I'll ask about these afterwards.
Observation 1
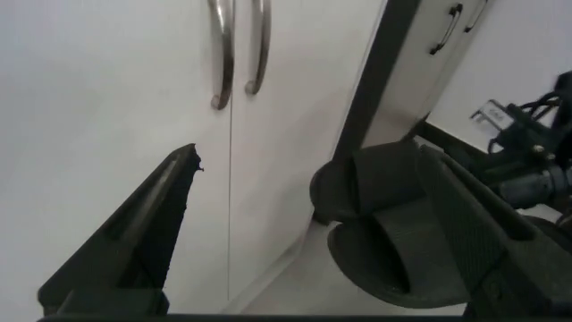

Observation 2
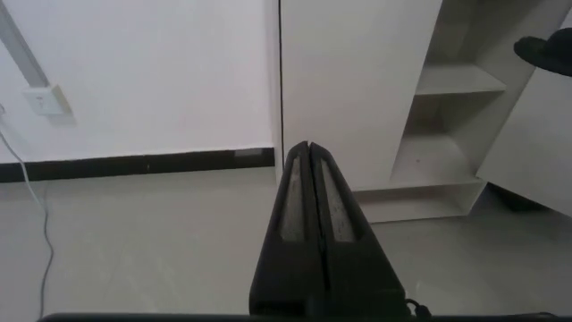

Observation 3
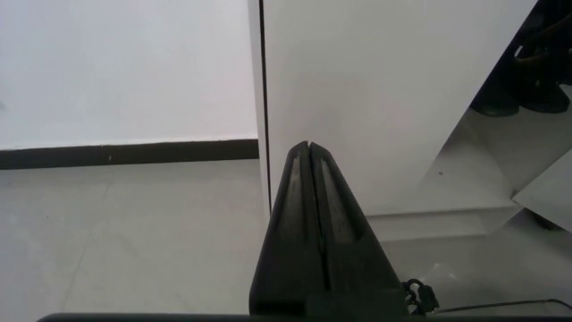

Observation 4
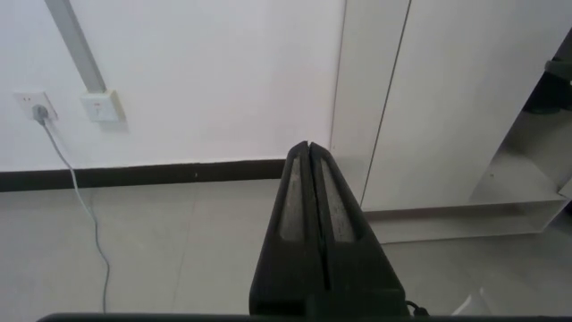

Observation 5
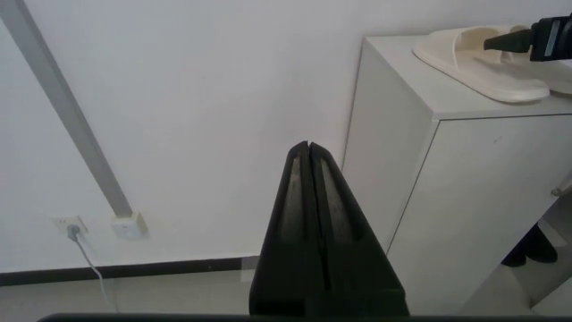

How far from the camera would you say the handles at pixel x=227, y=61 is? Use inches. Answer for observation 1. 9.1 inches
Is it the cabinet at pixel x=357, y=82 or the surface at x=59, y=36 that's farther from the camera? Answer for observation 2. the surface at x=59, y=36
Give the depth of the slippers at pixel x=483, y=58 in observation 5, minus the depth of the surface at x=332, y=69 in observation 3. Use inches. 3.7 inches
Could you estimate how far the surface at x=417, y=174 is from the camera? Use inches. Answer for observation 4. 21.5 inches
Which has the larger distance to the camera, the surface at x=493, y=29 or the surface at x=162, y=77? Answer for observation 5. the surface at x=162, y=77
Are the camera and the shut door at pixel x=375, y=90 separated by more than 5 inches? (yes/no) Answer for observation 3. yes
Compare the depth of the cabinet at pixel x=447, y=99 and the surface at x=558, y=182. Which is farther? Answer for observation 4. the surface at x=558, y=182
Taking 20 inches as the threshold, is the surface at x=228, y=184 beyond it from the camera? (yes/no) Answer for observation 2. yes
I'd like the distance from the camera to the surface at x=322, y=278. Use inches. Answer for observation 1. 32.3 inches
